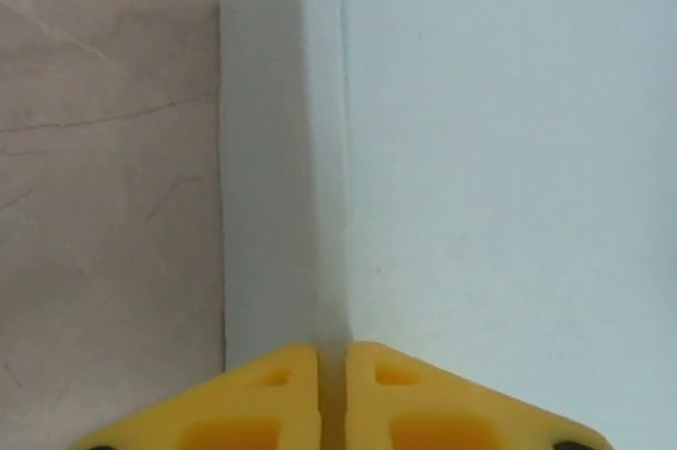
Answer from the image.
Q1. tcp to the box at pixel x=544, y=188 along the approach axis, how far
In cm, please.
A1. ~3.4 cm

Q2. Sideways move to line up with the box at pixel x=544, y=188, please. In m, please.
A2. right by 0.040 m

